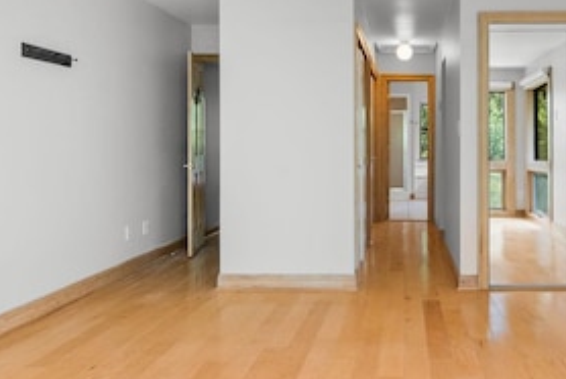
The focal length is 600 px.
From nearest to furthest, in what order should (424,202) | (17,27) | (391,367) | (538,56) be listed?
1. (391,367)
2. (17,27)
3. (538,56)
4. (424,202)

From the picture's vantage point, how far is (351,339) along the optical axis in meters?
3.38

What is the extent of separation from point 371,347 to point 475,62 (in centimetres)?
232

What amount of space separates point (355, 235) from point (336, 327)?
3.96ft

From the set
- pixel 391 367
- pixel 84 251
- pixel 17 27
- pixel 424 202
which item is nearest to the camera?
pixel 391 367

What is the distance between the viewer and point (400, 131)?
35.2 ft

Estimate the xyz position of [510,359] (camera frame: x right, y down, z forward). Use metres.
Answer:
(1.14, 0.85, 2.88)

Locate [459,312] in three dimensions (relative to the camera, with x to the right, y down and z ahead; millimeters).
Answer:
(1153, 799, 3789)

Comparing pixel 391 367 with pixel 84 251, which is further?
pixel 84 251

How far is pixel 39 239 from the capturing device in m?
4.31

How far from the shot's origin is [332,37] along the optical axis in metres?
4.49

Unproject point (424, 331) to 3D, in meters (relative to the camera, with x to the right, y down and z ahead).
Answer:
(0.83, 0.82, 3.44)

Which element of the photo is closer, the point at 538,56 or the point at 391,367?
the point at 391,367

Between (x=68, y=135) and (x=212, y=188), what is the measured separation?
118 inches

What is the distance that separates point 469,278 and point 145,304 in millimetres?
2320

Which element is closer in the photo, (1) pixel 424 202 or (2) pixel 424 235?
(2) pixel 424 235

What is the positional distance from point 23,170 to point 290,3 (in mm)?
2119

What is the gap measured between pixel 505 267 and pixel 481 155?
4.41ft

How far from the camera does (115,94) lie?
205 inches

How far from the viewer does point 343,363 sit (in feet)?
9.85

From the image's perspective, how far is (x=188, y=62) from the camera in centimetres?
624

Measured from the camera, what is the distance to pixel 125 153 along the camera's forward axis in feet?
17.8

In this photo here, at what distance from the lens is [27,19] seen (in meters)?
4.11
